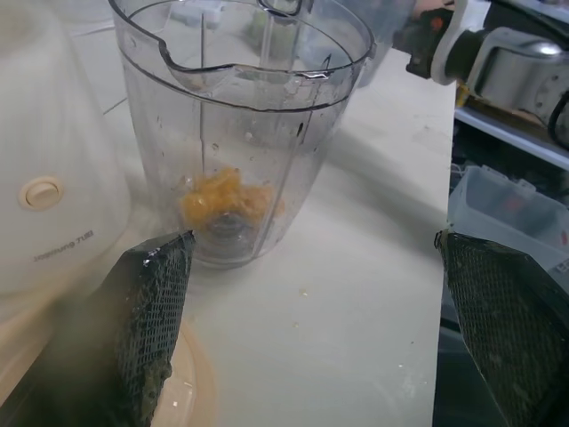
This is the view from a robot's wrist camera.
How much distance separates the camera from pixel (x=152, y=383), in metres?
0.068 m
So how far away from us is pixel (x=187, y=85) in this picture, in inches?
5.2 in
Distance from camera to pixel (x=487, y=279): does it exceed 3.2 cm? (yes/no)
Yes
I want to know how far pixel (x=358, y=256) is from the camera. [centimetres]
31.3 cm
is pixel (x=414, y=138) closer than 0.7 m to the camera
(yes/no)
Yes
